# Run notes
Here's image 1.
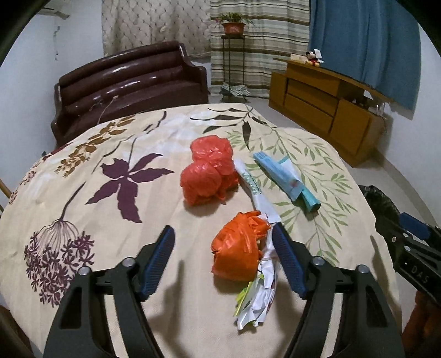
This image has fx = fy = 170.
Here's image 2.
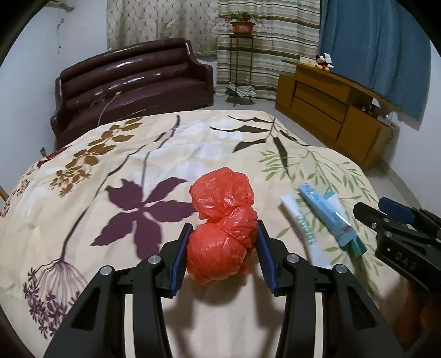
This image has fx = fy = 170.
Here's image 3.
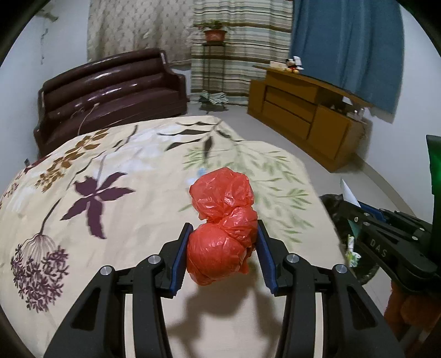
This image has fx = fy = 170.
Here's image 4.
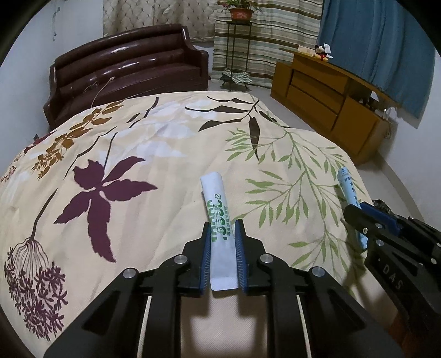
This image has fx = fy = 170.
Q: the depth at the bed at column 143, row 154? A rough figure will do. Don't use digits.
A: eighteen centimetres
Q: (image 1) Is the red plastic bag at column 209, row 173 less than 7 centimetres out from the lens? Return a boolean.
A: false
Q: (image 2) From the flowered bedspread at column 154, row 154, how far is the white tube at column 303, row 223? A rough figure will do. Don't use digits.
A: twenty-one centimetres
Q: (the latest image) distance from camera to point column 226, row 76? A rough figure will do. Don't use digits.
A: one hundred eighty-four centimetres
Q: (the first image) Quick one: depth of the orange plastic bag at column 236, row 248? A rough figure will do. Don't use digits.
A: ten centimetres
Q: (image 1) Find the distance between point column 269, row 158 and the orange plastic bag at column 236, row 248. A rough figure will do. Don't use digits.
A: fourteen centimetres
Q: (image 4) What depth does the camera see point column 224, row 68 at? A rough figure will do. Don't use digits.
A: one hundred ninety-one centimetres
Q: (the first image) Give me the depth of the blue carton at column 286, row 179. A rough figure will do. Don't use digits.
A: eighteen centimetres
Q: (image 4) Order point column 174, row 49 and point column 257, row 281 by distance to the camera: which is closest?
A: point column 257, row 281
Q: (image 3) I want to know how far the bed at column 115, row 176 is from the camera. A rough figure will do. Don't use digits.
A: twenty-three centimetres
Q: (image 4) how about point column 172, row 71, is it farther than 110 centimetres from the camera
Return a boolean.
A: true
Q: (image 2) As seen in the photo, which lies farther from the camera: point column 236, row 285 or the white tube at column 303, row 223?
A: the white tube at column 303, row 223
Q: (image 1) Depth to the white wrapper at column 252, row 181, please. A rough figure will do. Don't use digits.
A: eighteen centimetres
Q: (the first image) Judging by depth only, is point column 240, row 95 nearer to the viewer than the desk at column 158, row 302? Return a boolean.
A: false
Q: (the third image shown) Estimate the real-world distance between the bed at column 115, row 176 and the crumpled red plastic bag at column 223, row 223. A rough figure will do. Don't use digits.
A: twenty-one centimetres
